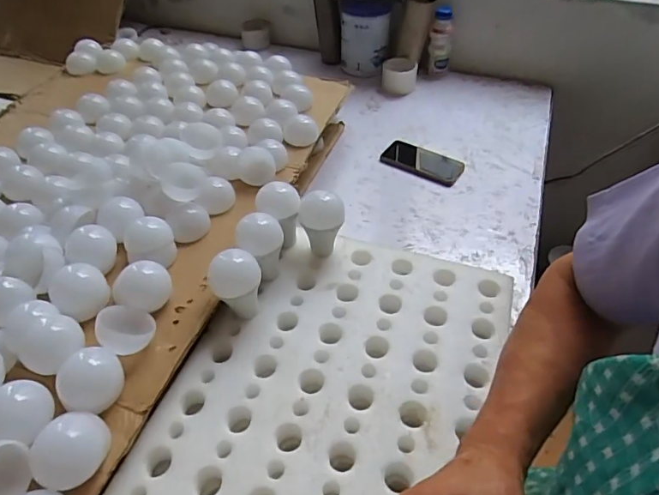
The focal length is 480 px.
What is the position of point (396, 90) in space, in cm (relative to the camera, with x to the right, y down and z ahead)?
(17.2, -40.5, 122.4)

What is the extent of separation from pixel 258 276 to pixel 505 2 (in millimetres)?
1041

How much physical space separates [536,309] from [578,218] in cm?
111.0

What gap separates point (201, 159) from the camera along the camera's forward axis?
797 millimetres

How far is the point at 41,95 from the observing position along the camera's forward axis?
3.471 feet

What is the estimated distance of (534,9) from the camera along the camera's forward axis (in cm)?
118.9

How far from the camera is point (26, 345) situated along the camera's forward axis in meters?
0.55

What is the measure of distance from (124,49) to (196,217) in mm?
685

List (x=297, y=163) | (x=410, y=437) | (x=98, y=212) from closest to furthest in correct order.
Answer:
1. (x=410, y=437)
2. (x=98, y=212)
3. (x=297, y=163)

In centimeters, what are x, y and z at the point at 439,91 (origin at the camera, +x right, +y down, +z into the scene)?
(28.6, -40.7, 123.8)

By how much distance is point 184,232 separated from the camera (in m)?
0.71

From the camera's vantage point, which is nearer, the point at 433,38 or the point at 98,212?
the point at 98,212

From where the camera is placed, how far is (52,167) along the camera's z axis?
2.665 ft

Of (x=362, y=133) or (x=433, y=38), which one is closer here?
(x=362, y=133)

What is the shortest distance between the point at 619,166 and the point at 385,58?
66.8 cm

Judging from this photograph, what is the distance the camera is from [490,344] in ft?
2.03

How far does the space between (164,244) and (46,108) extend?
0.60m

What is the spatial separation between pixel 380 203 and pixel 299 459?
1.743ft

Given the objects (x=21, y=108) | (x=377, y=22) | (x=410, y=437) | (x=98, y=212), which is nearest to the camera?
(x=410, y=437)

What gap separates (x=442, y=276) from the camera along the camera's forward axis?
69.5 centimetres

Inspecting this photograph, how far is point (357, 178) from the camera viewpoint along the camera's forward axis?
98.7 centimetres

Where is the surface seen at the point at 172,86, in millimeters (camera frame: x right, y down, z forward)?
(-338, -347, 1012)

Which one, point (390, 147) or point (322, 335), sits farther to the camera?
point (390, 147)
